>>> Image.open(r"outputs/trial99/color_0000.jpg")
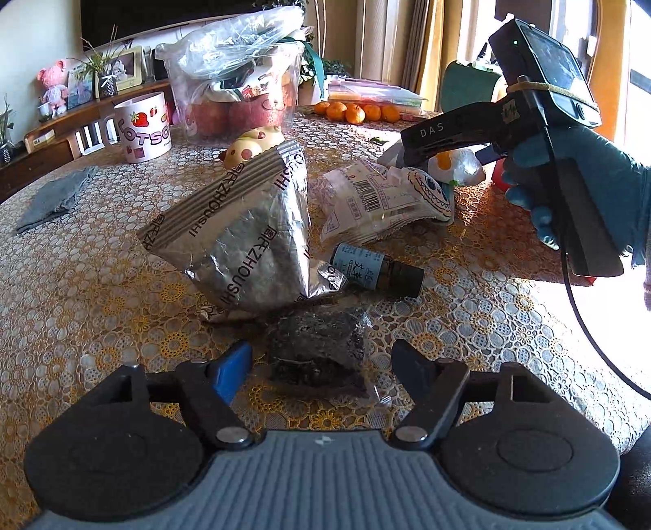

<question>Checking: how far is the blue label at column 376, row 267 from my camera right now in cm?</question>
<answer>18.8</answer>
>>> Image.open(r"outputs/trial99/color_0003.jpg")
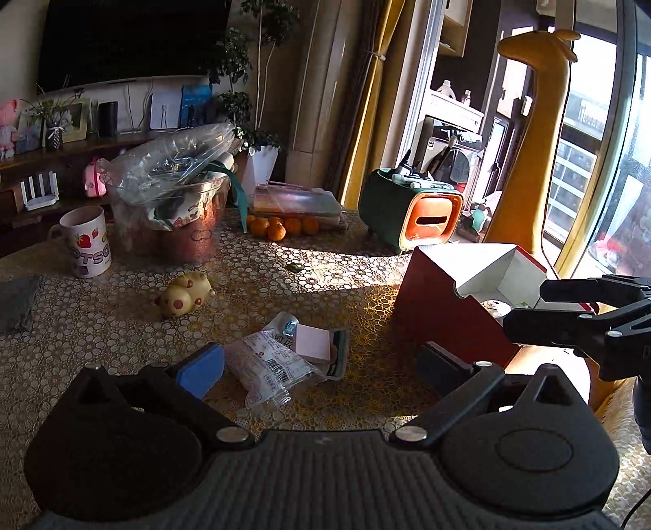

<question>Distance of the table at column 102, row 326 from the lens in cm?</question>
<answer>32.1</answer>
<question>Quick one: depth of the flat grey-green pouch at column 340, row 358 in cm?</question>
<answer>33.8</answer>
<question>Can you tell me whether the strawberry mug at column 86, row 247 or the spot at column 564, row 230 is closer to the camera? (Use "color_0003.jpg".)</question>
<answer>strawberry mug at column 86, row 247</answer>
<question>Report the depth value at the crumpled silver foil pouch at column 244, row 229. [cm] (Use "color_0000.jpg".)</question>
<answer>14.6</answer>
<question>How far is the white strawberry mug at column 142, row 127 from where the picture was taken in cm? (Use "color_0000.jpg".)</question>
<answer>34.4</answer>
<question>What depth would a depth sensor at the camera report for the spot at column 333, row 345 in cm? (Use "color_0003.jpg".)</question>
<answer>35.5</answer>
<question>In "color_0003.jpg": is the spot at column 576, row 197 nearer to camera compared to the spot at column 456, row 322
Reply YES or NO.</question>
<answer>NO</answer>
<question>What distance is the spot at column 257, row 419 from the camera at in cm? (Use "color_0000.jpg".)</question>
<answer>13.8</answer>
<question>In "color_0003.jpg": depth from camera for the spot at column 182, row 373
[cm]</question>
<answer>10.0</answer>
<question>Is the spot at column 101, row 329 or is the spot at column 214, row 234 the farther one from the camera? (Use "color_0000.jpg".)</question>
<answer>spot at column 101, row 329</answer>
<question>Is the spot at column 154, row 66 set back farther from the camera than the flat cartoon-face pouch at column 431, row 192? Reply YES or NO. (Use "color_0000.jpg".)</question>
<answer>YES</answer>
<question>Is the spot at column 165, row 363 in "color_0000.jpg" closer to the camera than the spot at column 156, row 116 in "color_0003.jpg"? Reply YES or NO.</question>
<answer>YES</answer>
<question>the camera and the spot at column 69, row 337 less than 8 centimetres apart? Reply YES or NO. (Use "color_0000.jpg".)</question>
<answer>NO</answer>
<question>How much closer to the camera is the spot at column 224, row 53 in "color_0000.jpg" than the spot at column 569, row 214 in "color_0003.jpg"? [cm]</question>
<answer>171.9</answer>
